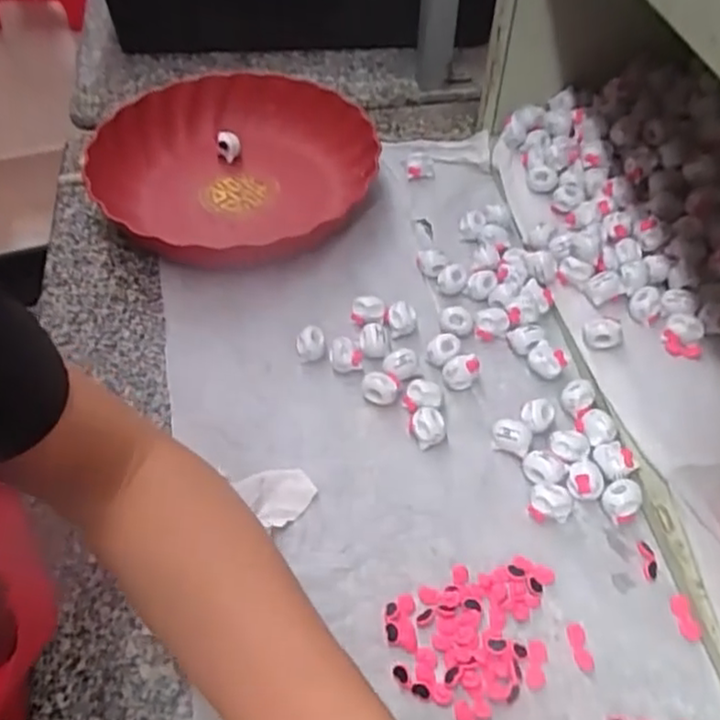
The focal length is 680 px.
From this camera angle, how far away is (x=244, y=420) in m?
0.474

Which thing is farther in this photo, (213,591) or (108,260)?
(108,260)

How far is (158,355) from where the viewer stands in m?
0.508

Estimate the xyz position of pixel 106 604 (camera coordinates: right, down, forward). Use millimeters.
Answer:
(-146, 141, 388)

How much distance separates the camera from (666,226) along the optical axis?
53.3 centimetres

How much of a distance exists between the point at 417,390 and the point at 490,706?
0.201 m

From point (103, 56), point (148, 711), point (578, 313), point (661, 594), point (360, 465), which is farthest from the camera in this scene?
point (103, 56)

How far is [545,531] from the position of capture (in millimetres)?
420

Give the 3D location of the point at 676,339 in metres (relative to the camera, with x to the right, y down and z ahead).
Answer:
(0.224, -0.014, 0.488)

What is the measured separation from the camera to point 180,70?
0.775m

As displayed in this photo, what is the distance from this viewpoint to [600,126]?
1.938 feet

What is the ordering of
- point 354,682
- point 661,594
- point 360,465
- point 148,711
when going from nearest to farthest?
point 354,682, point 148,711, point 661,594, point 360,465

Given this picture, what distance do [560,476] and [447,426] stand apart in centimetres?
8.1

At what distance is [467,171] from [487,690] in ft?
1.536

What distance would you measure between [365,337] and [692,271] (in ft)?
0.812

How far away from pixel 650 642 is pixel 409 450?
0.592ft

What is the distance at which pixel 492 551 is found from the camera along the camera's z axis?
407 millimetres

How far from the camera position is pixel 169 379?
1.602ft

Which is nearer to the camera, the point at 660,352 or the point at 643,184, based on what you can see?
the point at 660,352

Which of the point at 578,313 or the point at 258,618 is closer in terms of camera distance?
the point at 258,618

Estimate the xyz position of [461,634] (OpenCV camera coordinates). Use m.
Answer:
(0.056, 0.152, 0.375)

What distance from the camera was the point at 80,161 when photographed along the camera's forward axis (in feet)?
2.164

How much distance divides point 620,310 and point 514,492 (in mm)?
176
